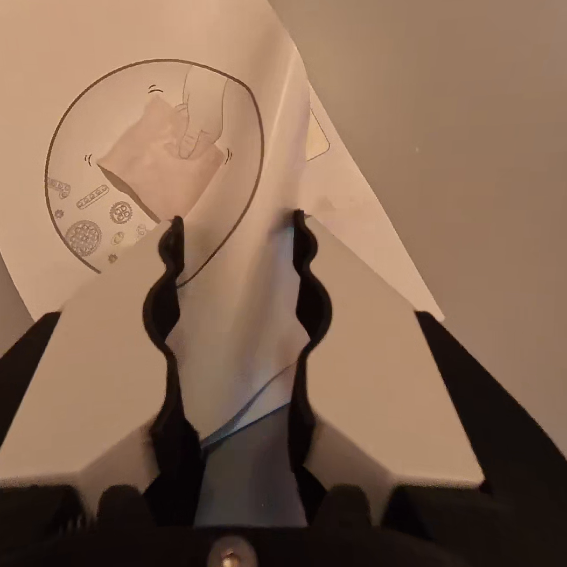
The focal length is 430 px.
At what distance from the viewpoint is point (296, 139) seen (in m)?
0.16

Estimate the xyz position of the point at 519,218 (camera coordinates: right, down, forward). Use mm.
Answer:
(83, -24, 165)

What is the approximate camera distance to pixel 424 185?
0.16 meters

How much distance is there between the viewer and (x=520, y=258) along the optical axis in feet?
0.54

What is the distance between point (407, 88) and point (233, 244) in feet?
0.29

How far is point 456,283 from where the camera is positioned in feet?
0.53

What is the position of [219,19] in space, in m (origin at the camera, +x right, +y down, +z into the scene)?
(-0.025, -0.101, 0.159)

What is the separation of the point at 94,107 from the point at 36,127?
0.075 ft

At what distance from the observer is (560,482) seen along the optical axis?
0.224 ft

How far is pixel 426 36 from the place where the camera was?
0.17 meters

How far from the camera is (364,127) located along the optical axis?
0.16m

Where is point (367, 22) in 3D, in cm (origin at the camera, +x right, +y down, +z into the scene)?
(3.1, -9.9, 16.4)

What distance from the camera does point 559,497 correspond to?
0.07 m

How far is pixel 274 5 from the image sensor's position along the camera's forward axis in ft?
0.53
